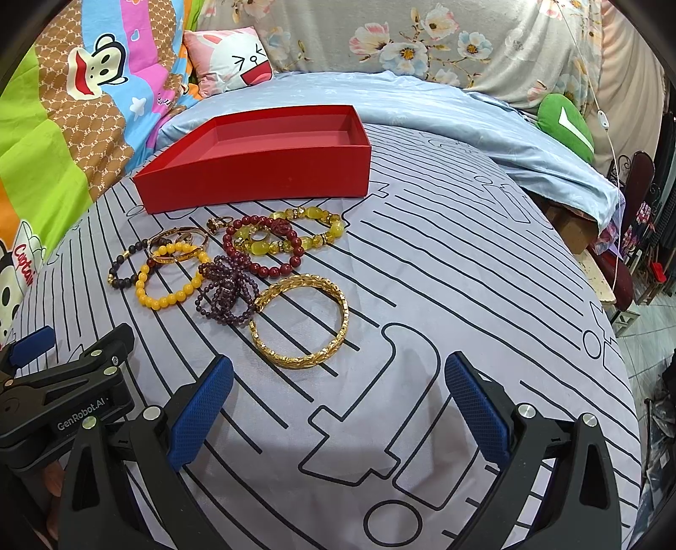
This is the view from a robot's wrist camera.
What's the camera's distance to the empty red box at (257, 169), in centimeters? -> Roughly 20.2 centimeters.
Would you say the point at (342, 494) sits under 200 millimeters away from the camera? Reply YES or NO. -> YES
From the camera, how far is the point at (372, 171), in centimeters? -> Around 27.4 centimeters.
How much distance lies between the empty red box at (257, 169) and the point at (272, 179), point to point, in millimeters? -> Around 17 millimeters, point to point.
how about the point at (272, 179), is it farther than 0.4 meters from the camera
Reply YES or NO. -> NO
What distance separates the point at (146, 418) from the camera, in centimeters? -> Estimated at 5.8 centimeters.
